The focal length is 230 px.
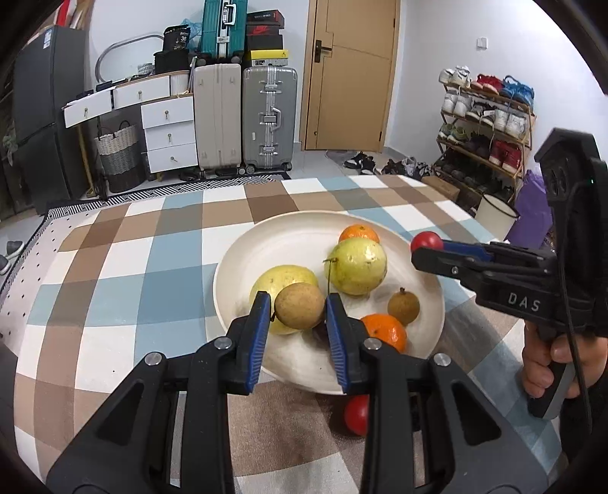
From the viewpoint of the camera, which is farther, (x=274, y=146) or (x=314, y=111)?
(x=314, y=111)

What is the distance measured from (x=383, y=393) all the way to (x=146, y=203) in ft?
1.579

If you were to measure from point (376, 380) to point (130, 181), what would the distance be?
2223mm

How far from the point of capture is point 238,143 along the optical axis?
169.5cm

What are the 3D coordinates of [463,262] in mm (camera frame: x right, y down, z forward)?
(112, 16, 130)

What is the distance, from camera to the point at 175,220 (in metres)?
0.347

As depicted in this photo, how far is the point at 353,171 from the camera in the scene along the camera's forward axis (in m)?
2.135

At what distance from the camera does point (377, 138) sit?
8.714ft

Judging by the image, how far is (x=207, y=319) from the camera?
21.5 centimetres

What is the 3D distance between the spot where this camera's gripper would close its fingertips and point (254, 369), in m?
0.061

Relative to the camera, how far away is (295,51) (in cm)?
178.9

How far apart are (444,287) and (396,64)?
2.963 meters

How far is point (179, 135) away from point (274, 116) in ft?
2.496

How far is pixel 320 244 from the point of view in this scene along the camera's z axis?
299 mm

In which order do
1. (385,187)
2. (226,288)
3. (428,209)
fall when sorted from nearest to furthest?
(226,288) → (428,209) → (385,187)

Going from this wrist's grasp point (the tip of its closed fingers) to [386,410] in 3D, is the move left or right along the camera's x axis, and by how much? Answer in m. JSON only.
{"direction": "right", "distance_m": 0.023}

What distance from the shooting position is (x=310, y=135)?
96.08 inches

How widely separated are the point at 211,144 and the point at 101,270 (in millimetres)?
1658

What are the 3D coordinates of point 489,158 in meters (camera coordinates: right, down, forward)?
(1.413, -0.595, 1.218)

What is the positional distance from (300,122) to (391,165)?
1067 mm

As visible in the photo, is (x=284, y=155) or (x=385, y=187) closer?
(x=385, y=187)

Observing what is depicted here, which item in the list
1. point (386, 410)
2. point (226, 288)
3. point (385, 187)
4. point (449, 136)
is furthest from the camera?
point (449, 136)

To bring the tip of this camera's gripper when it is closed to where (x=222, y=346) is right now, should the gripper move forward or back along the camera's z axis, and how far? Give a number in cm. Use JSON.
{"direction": "back", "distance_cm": 5.6}

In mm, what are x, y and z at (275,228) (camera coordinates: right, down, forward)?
(-29, -14, 298)

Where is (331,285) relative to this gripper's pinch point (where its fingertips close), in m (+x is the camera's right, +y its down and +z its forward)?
(0.037, 0.016, 0.119)

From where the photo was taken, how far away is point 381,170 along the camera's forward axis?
7.230 ft

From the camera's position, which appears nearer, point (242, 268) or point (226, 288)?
point (226, 288)
